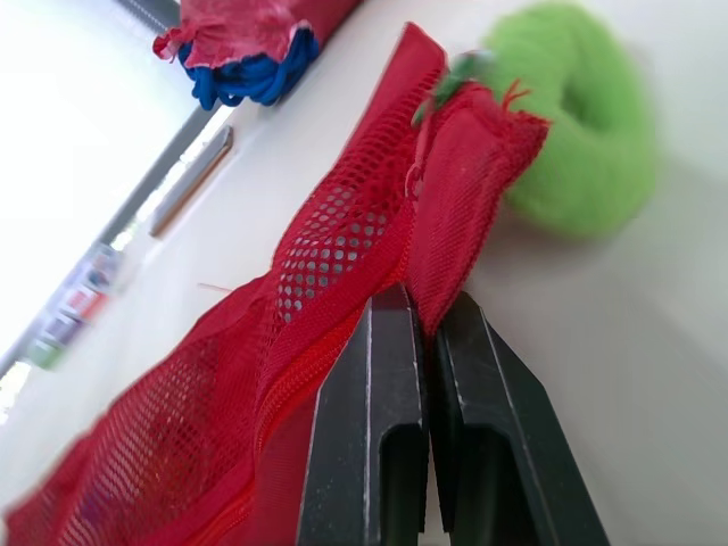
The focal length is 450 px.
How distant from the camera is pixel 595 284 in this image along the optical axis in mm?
106

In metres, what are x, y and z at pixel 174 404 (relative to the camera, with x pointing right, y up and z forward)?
(-0.088, -0.061, 0.204)

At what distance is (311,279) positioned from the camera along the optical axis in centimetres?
14.0

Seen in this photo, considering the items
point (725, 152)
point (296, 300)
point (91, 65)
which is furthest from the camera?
point (91, 65)

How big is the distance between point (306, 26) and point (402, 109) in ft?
0.932

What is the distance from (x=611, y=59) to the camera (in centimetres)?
11.3

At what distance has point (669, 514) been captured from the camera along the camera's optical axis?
79 mm

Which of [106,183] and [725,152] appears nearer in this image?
[725,152]

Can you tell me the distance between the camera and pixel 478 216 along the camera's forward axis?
71 mm

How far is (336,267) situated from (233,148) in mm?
409

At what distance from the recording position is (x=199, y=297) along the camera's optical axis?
1.047 feet

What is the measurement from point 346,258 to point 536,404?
0.085 metres

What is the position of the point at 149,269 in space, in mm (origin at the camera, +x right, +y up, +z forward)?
(-243, 4, 496)

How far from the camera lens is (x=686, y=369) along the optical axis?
87 millimetres

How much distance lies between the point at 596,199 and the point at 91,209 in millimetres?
926

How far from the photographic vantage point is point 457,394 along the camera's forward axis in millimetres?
62

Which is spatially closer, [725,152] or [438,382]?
[438,382]

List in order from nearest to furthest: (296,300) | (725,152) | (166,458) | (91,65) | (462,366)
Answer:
(462,366) < (725,152) < (296,300) < (166,458) < (91,65)

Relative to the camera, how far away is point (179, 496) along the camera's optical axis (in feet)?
0.572

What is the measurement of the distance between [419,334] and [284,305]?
0.262 ft

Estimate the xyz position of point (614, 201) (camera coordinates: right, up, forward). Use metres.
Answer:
(0.060, 0.017, 0.106)

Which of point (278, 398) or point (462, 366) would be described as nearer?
point (462, 366)

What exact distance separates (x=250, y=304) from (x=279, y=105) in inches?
11.56
